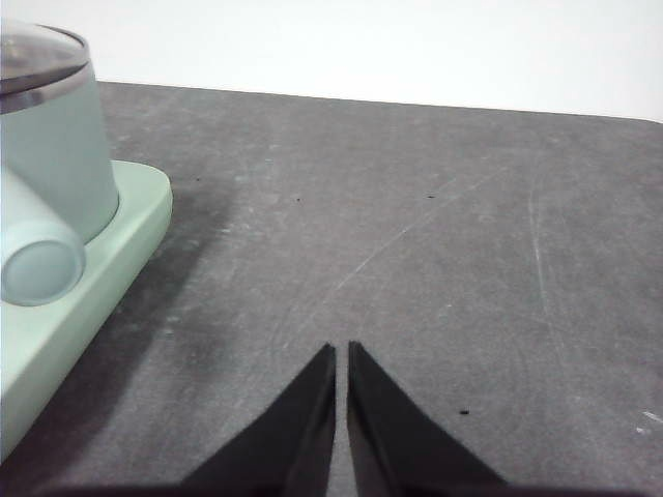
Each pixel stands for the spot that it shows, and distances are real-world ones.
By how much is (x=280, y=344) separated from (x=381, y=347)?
62 mm

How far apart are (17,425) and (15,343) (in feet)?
0.109

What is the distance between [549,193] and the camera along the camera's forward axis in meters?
0.474

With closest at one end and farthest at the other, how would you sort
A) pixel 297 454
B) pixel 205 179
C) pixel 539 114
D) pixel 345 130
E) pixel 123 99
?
1. pixel 297 454
2. pixel 205 179
3. pixel 345 130
4. pixel 123 99
5. pixel 539 114

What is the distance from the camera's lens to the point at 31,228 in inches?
6.01

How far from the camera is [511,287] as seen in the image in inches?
13.46

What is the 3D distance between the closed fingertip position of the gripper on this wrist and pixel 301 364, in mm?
153

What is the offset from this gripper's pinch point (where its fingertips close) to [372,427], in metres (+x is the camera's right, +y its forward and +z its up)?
(0.005, -0.040, -0.003)

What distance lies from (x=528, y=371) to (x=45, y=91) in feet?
0.957

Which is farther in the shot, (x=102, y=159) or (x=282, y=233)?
(x=282, y=233)

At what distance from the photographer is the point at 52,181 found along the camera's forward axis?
22.8 centimetres

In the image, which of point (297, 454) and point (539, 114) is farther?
point (539, 114)

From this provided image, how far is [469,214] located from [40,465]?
35.7 cm

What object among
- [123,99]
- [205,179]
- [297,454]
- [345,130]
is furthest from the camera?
[123,99]

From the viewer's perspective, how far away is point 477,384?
0.873 ft

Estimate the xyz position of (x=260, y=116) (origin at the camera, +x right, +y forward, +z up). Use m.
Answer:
(-0.104, 0.612, 0.171)

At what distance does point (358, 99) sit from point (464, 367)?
508 millimetres

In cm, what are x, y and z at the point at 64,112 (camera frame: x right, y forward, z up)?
(-13.3, 22.6, 6.5)

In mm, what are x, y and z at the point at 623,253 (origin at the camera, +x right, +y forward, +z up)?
(236, 391, -5)

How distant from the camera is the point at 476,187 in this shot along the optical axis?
0.475 meters

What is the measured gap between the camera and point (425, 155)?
53.5 centimetres

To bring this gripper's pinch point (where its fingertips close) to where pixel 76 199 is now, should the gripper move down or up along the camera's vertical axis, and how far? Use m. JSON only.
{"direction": "up", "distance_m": 0.055}

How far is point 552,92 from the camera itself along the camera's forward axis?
66.5cm

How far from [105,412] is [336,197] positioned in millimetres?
268

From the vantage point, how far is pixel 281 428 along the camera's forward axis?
0.266 feet

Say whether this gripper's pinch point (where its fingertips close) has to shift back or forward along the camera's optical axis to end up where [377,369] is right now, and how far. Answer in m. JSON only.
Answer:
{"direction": "back", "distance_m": 0.018}

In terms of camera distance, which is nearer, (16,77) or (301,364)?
(16,77)
